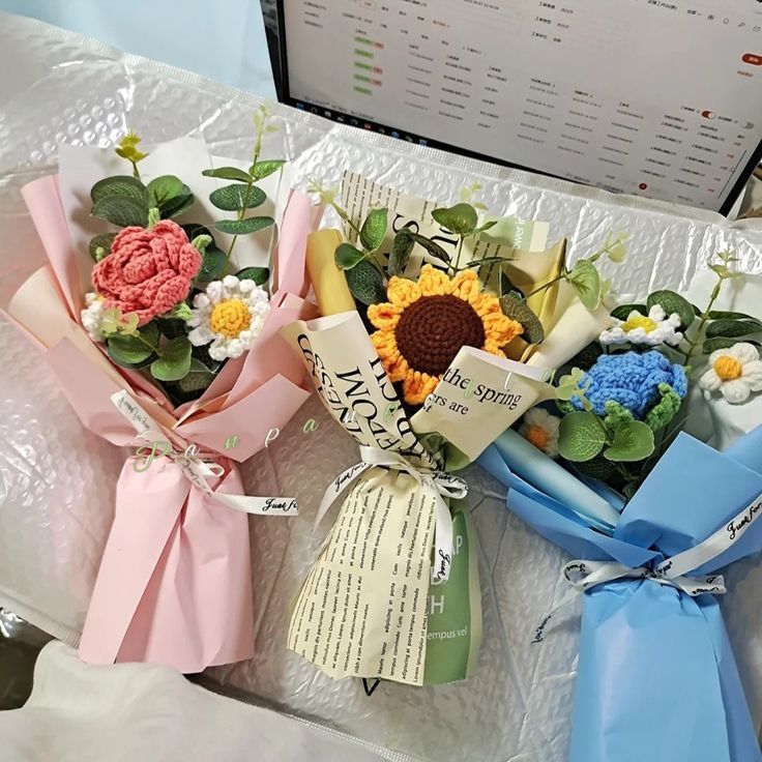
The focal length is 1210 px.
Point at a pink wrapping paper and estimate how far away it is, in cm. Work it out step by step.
Location: (157, 504)
Endpoints: (50, 177), (186, 670)
Size in pixels = √((186 - 50)² + (670 - 177)²) = 511 px
Actual size ≈ 31.5 cm
Depth = focal length × actual size / size in pixels = 1210 × 31.5 / 511 = 74.6 cm
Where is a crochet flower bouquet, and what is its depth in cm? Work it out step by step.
Location: (170, 374)
Endpoints: (162, 146), (182, 668)
Size in pixels = √((182 - 162)² + (668 - 146)²) = 522 px
Actual size ≈ 31.7 cm
Depth = focal length × actual size / size in pixels = 1210 × 31.7 / 522 = 73.5 cm
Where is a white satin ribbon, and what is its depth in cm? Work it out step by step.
Location: (198, 464)
Endpoints: (111, 400), (295, 514)
Size in pixels = √((295 - 111)² + (514 - 400)²) = 216 px
Actual size ≈ 13.4 cm
Depth = focal length × actual size / size in pixels = 1210 × 13.4 / 216 = 75.1 cm
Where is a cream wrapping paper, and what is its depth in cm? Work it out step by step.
Location: (365, 523)
Endpoints: (353, 312), (375, 675)
Size in pixels = √((375 - 353)² + (675 - 312)²) = 364 px
Actual size ≈ 21.7 cm
Depth = focal length × actual size / size in pixels = 1210 × 21.7 / 364 = 72.1 cm
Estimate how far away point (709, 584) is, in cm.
72.6
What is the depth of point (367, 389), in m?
0.698
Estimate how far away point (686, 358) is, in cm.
73.6
